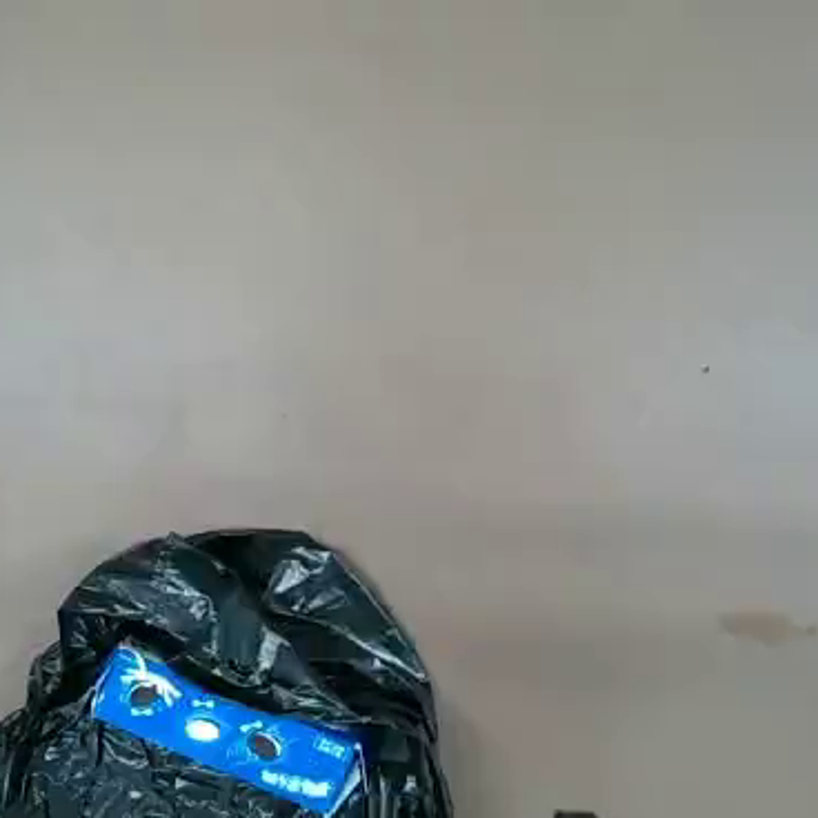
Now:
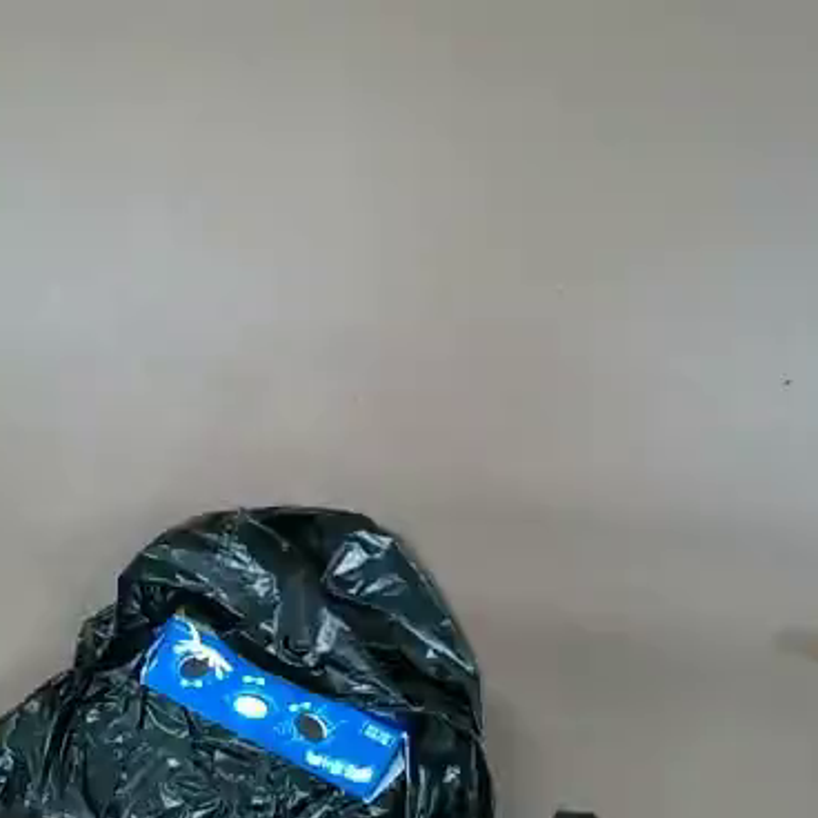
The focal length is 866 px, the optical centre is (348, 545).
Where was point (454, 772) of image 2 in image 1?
[413, 780]
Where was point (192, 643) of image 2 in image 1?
[138, 672]
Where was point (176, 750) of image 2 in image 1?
[137, 781]
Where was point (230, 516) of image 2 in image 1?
[163, 543]
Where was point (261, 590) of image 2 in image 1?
[197, 613]
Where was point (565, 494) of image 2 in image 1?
[499, 496]
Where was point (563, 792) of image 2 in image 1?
[525, 792]
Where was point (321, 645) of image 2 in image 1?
[262, 663]
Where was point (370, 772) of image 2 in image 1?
[327, 786]
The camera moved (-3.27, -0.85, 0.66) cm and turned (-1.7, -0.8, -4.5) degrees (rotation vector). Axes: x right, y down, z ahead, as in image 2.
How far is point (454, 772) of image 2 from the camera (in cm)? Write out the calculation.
In image 1: (413, 780)
Lens distortion: small
Without the rotation = (413, 780) rotated by (1.7, 0.8, 4.5) degrees = (407, 758)
Shift in x = 407 − 454 = -47 px
Pixels from centre = 407 − 348 = 59 px
Depth = (focal length × move right − pixels from centre × move ahead) / shift = (866 × (-3.27) − 59 × 0.66) / (-47) = (-2831.82 − 38.94) / (-47) = -2870.76 / (-47) = 61.1 cm
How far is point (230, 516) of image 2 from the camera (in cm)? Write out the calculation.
In image 1: (163, 543)
Lens distortion: small
Without the rotation = (163, 543) rotated by (1.7, 0.8, 4.5) degrees = (177, 503)
Shift in x = 177 − 230 = -53 px
Pixels from centre = 177 − 348 = -171 px
Depth = (focal length × move right − pixels from centre × move ahead) / shift = (866 × (-3.27) − (-171) × 0.66) / (-53) = (-2831.82 − (-112.86)) / (-53) = -2718.96 / (-53) = 51.3 cm
